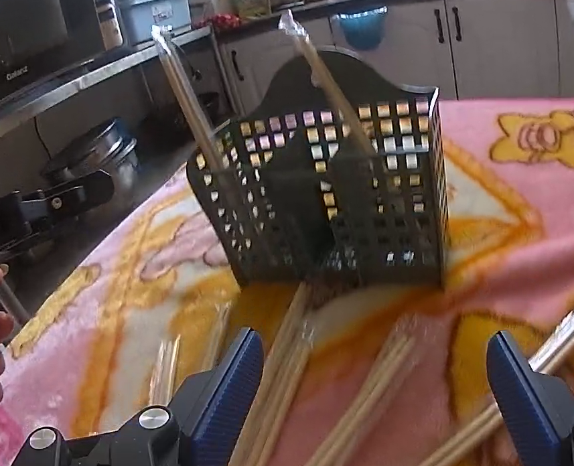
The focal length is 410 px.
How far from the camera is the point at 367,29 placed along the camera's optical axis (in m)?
1.224

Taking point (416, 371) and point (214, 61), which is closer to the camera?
point (416, 371)

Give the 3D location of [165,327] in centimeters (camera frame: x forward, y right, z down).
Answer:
(33.3, -10.5, 7.8)

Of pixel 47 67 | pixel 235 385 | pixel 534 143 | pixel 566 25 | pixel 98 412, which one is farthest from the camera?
pixel 566 25

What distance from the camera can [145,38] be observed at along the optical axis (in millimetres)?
1128

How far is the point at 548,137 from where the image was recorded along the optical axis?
406 millimetres

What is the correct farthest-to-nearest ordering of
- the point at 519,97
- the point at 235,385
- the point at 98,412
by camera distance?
the point at 519,97
the point at 98,412
the point at 235,385

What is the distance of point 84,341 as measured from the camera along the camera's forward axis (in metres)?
0.355

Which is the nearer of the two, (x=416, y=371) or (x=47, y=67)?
(x=416, y=371)

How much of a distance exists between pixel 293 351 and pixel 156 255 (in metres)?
0.239

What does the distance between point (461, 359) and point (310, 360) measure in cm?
9.6

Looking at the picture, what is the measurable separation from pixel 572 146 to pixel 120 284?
52.3cm

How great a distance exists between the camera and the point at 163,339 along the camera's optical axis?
321 mm

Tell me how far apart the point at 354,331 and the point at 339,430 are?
7.9cm

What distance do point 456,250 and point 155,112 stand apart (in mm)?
1506

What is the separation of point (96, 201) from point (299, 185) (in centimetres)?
12.9

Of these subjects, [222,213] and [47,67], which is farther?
[47,67]

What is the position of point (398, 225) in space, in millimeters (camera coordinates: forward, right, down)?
(257, 71, -5)

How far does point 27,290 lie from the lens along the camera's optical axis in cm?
79.7

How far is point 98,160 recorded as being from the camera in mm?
869

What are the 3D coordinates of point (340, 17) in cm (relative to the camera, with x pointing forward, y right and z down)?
(122.2, 14.8, -71.4)

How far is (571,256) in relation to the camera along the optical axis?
239 mm

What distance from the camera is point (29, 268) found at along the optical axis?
35.12 inches
